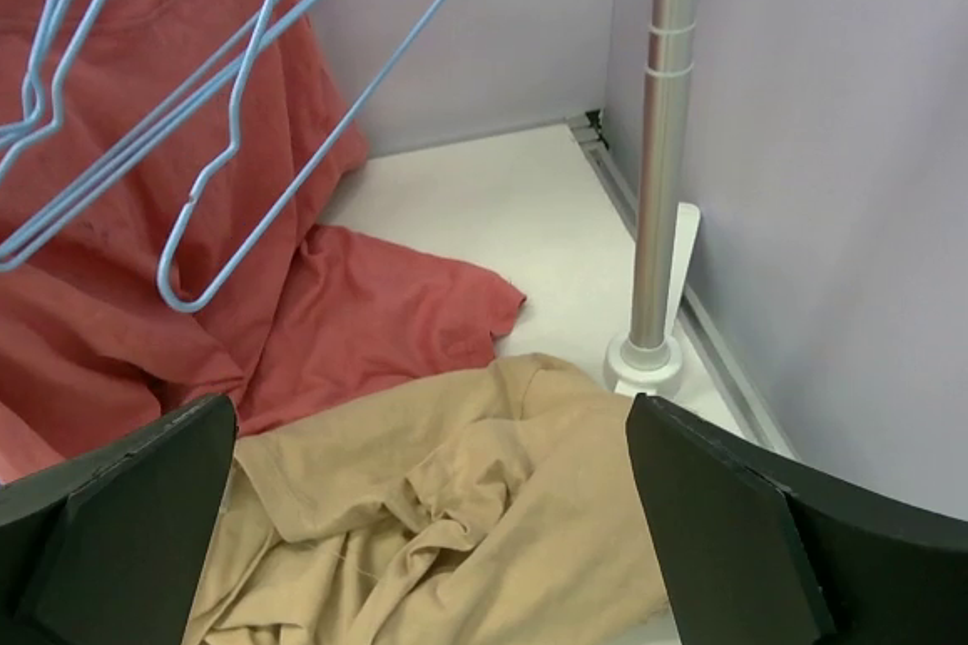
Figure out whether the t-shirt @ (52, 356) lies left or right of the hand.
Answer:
left
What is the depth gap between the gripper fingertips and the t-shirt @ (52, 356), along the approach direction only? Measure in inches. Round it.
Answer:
6 inches
